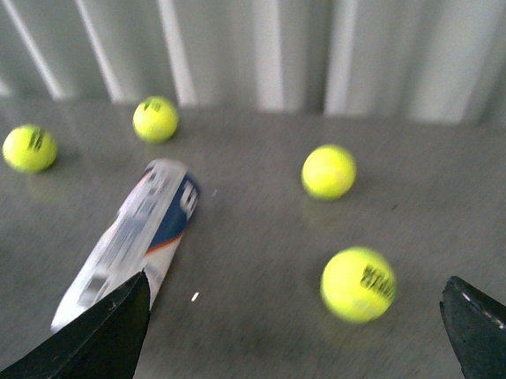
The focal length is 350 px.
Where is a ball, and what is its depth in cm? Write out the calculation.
Position in the image: (358, 288)
Edge pixels: (358, 247), (358, 323)
Apparent size = 323 - 247 = 76 px
Actual size ≈ 7.0 cm
Depth = focal length · actual size / apparent size = 350 · 7.0 / 76 = 32.2 cm
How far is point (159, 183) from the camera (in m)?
0.397
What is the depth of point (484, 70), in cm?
55.3
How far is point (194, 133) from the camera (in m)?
0.618
